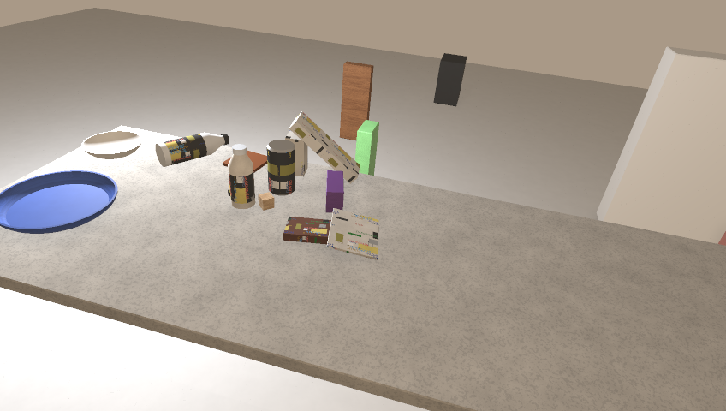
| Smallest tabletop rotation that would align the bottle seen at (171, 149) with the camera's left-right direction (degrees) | 42 |
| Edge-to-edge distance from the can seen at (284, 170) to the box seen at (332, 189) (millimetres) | 76 |
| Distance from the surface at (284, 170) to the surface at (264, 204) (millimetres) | 92 |
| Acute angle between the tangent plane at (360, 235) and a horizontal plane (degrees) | 12 |
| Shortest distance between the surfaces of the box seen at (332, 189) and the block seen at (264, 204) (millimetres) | 119 |
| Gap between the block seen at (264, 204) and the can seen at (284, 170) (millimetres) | 30 |
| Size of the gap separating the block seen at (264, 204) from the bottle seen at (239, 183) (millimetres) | 9 |
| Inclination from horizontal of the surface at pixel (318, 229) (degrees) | 0 |
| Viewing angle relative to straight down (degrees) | 57 |
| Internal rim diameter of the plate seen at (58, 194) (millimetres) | 225 |
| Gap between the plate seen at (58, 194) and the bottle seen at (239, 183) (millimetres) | 240 |
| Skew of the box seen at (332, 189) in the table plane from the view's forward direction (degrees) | 6 |
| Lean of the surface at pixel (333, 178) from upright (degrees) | 90 |
